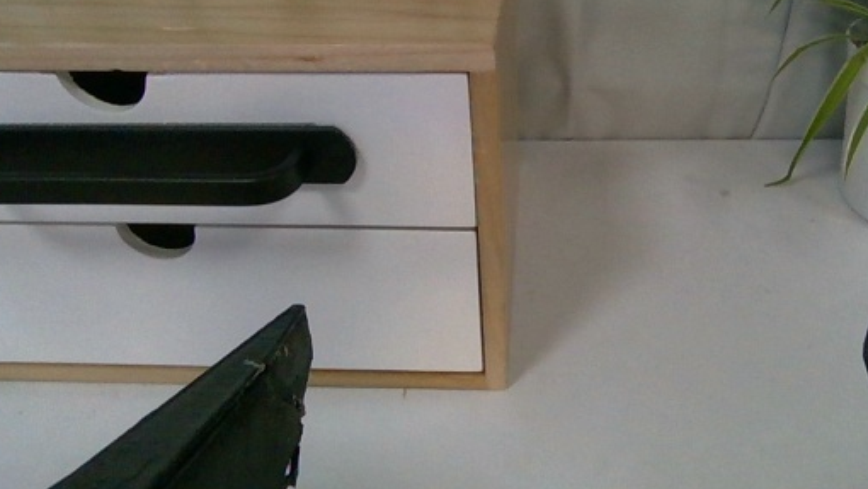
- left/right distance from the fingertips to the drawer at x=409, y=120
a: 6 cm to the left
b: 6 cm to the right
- a: 6 cm to the left
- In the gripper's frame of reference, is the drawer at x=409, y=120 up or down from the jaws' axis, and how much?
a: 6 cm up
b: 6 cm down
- b: 6 cm down
